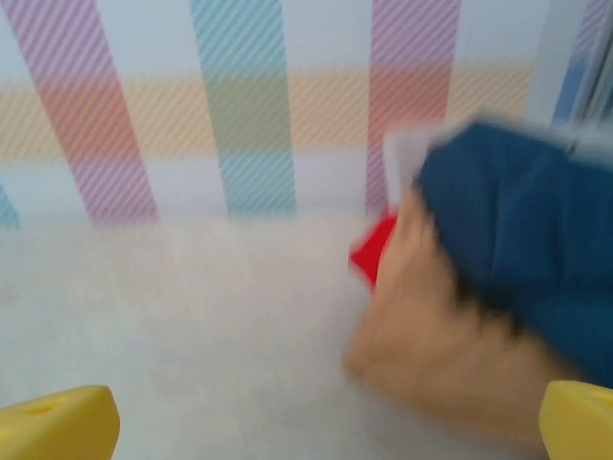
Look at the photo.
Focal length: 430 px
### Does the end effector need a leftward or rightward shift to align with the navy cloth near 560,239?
From what I can see, right.

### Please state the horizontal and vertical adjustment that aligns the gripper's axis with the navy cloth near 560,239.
You'd move 12.7 cm to the right and 2.5 cm down.

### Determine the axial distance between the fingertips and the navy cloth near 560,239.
13.9 cm along the approach axis.

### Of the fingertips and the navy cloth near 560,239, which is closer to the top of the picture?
The navy cloth near 560,239 is nearer the top of the picture than the fingertips.

